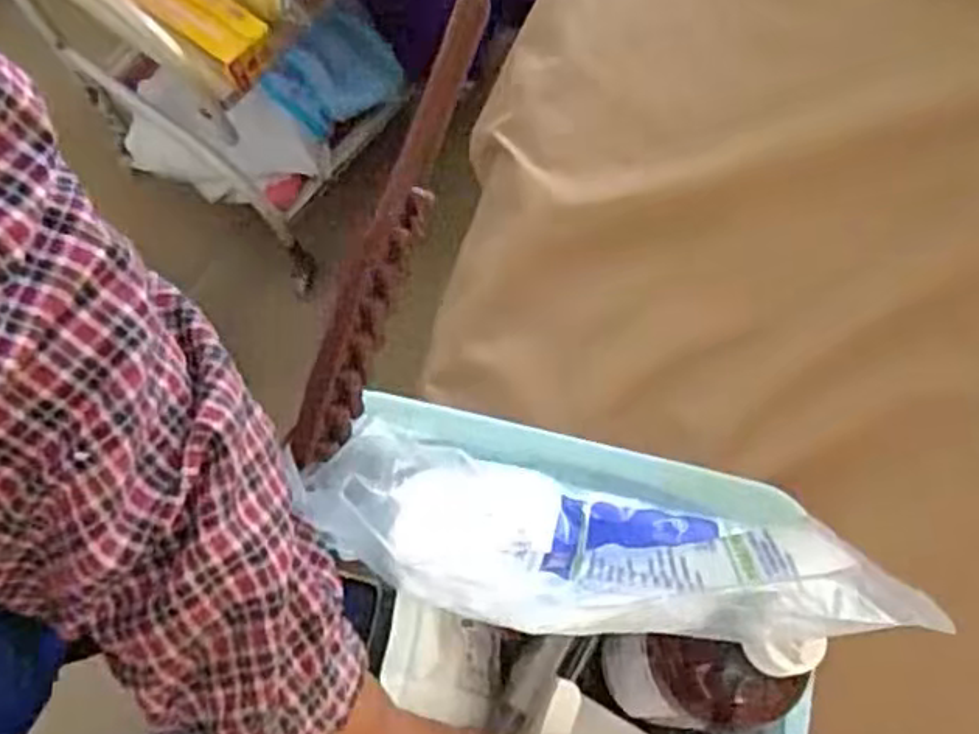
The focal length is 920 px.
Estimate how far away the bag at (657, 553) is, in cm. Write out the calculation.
Edges: (301, 486), (947, 633)
Real span: about 28.6 cm
Apparent span = sqrt((947 - 301)^2 + (633 - 486)^2) = 663 px
Distance from the camera = focal length * real span / apparent span = 920 * 28.6 / 663 = 39.7 cm
